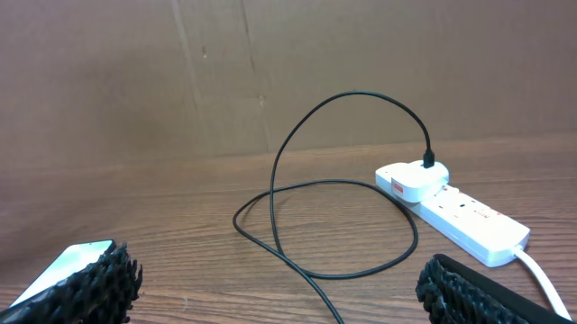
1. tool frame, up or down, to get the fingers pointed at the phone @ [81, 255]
down
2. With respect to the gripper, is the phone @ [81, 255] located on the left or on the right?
left
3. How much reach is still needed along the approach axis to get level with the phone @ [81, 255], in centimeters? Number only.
24.2
